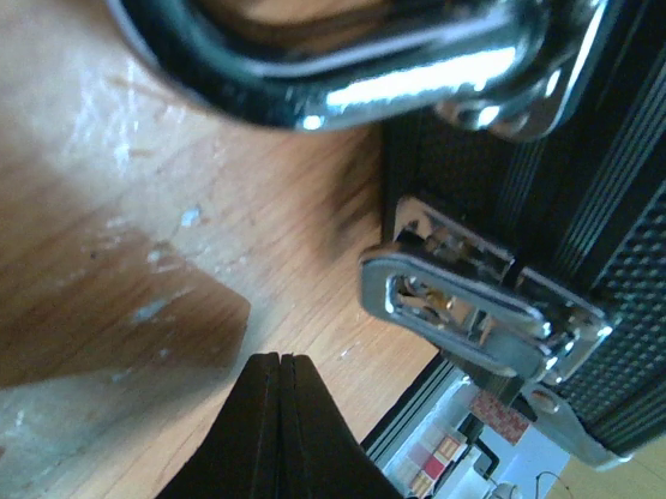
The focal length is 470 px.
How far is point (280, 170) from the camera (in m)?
0.073
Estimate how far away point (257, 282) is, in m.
0.085
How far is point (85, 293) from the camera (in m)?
0.058
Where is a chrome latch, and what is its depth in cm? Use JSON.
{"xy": [443, 282], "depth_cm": 8.1}
